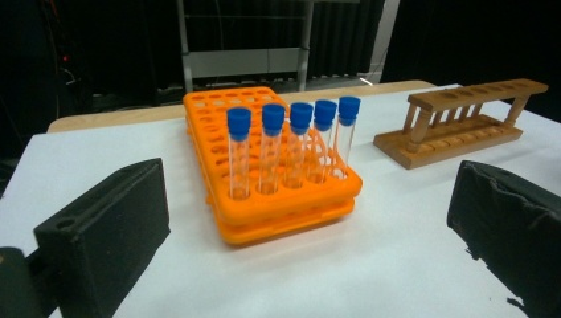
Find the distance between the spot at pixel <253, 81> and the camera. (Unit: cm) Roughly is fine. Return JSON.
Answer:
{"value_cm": 233}
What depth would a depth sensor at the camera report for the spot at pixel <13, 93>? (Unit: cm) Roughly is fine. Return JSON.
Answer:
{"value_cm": 108}
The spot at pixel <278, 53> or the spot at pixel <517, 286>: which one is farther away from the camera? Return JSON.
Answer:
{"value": "spot at pixel <278, 53>"}
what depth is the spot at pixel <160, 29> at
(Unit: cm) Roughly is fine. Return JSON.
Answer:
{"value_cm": 192}
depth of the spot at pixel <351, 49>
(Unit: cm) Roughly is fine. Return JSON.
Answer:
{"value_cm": 255}
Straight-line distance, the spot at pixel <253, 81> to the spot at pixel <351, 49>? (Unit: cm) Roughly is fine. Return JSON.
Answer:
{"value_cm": 94}
